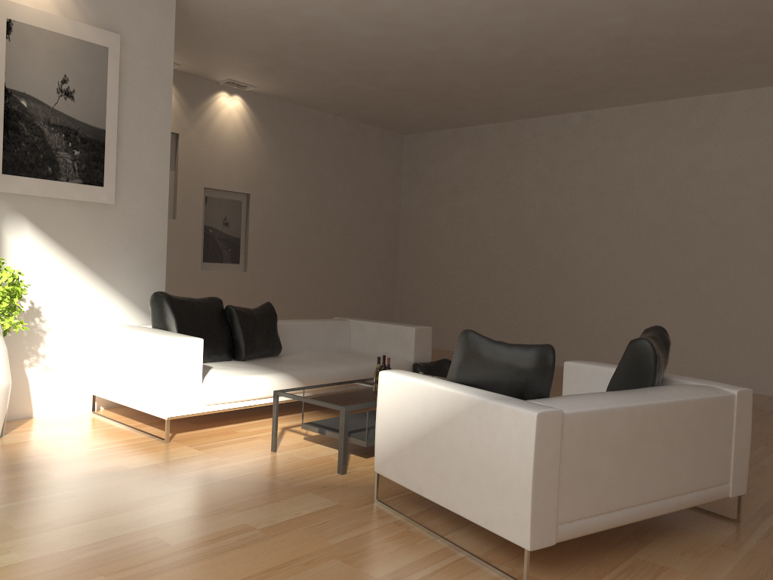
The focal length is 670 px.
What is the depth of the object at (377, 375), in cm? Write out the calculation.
Endpoints: (380, 356), (374, 392)
True size: about 26.5 cm
Size in the image = sqrt((380 - 374)^2 + (392 - 356)^2) = 36 px
Distance = focal length * true size / size in the image = 670 * 26.5 / 36 = 493.2 cm
